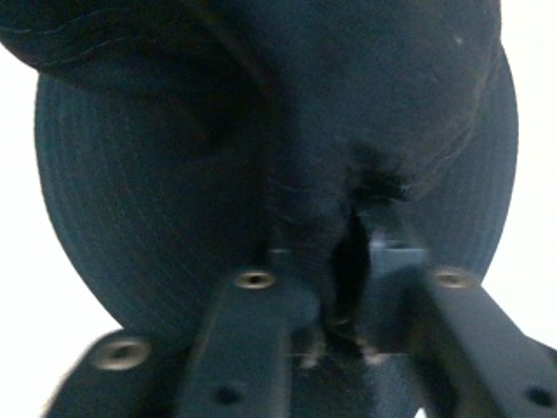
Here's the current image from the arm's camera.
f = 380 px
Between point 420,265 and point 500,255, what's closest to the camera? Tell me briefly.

Point 420,265, by the look of it.

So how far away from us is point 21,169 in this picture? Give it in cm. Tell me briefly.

19.9 cm, roughly.

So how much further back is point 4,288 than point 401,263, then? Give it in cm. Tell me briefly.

Close to 10.8 cm.

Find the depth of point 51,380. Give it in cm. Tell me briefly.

17.7 cm.

